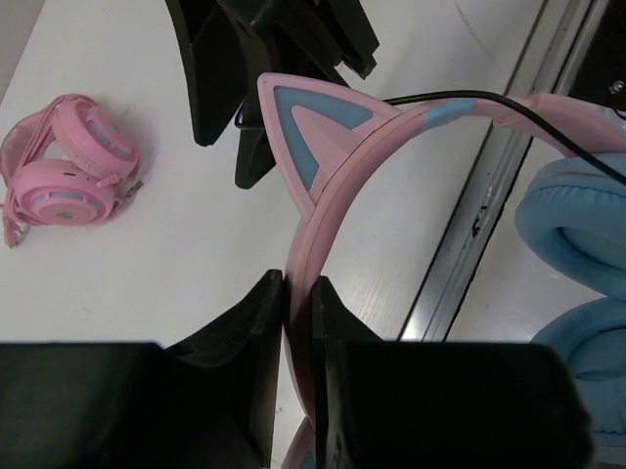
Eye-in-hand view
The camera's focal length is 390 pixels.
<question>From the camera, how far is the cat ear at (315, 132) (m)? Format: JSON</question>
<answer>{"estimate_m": 0.131}</answer>
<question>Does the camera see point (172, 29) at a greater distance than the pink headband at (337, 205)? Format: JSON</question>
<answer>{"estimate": true}</answer>
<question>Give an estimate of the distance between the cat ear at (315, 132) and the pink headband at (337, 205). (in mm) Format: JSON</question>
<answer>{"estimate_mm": 26}</answer>
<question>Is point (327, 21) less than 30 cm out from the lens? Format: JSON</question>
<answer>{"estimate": true}</answer>
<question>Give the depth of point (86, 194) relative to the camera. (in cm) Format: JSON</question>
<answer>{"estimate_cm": 45.2}</answer>
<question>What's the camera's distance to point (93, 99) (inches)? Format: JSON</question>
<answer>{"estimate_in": 21.8}</answer>
